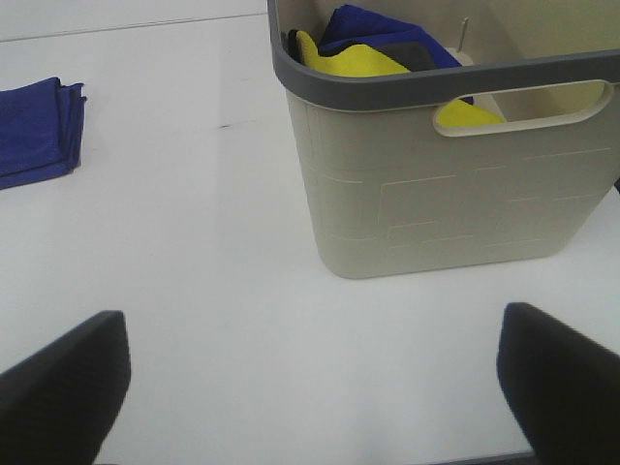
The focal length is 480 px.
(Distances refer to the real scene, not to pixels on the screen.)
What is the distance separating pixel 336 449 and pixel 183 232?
0.234 m

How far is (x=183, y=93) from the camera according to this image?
0.597m

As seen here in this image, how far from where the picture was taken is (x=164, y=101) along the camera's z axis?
0.589 meters

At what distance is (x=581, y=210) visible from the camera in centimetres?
36.0

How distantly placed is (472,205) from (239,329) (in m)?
0.204

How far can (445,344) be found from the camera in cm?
37.8

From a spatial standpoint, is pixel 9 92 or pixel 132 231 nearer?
pixel 132 231

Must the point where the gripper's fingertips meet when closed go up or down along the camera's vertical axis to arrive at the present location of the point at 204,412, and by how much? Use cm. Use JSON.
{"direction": "down", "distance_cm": 11.0}

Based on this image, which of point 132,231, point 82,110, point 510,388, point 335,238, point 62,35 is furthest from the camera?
point 62,35

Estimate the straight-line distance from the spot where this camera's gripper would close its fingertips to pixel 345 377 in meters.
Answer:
0.261

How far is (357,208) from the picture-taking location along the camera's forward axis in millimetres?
326

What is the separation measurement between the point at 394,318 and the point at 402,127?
0.606ft

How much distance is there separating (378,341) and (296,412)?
0.082 metres

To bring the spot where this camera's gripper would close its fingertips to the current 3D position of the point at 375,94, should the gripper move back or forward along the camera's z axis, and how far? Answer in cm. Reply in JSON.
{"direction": "forward", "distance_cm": 12.2}

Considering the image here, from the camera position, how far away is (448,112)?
426 millimetres

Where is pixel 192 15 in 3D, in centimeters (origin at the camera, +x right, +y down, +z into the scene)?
(-17.3, -29.6, 71.9)

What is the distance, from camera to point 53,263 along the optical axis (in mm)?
440

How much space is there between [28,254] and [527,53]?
0.505 metres

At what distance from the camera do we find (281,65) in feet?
0.845

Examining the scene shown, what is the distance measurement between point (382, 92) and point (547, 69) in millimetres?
83

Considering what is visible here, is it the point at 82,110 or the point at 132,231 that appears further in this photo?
the point at 82,110

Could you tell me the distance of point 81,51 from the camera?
665 millimetres

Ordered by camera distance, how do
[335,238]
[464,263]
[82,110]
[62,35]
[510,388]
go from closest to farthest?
1. [510,388]
2. [335,238]
3. [464,263]
4. [82,110]
5. [62,35]

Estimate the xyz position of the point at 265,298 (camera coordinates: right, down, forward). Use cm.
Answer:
(-3.7, 7.0, 41.0)

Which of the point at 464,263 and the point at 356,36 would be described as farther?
the point at 356,36

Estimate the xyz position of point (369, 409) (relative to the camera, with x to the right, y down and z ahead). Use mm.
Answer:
(43, 139, 349)

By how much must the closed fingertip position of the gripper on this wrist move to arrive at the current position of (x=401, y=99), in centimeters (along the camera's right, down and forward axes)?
(4.6, -9.0, 12.6)
